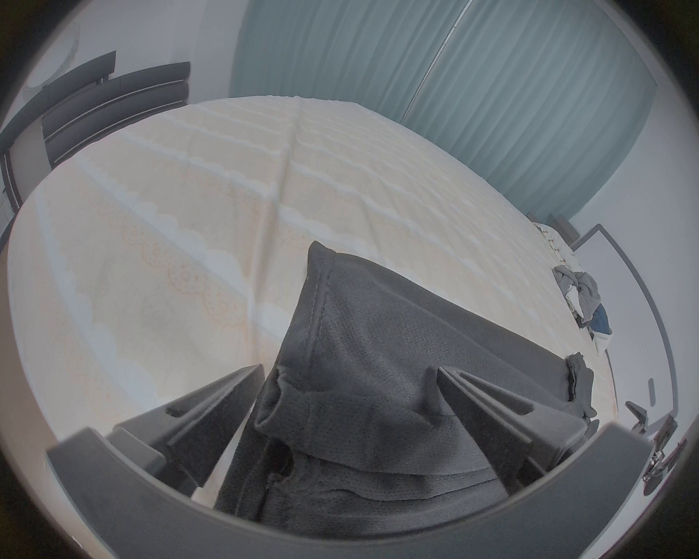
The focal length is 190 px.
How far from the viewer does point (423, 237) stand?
188 mm

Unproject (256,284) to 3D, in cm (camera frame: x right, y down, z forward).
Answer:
(-4.8, 0.2, 9.3)

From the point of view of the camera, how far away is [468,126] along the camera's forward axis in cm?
95.1

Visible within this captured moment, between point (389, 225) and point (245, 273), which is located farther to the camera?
point (389, 225)

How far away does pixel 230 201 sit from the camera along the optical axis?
0.393 feet

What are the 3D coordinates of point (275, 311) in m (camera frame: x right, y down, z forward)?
(-0.036, 0.016, 0.089)

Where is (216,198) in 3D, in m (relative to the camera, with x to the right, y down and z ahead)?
(-0.099, -0.061, 0.116)

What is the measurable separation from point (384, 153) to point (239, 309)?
1.219 ft

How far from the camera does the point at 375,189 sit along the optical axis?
21.0 centimetres

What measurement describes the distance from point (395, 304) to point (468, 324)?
0.074m

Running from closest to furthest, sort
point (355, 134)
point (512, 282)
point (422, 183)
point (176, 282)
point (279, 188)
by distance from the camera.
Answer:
1. point (176, 282)
2. point (279, 188)
3. point (512, 282)
4. point (422, 183)
5. point (355, 134)

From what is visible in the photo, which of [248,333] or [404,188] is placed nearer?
[248,333]

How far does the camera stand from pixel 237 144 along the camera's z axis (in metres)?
0.172

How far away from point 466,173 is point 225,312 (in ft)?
3.144

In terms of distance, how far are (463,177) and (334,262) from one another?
721 mm

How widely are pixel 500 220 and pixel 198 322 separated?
2.083ft

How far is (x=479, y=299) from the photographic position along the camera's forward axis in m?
0.170

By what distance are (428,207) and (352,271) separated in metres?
0.189

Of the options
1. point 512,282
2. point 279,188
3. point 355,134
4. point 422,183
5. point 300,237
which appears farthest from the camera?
point 355,134

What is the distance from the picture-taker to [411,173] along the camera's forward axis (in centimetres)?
30.6

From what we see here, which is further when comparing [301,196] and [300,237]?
[301,196]

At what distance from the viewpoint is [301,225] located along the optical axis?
13.3cm

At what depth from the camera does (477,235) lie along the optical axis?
0.266 m
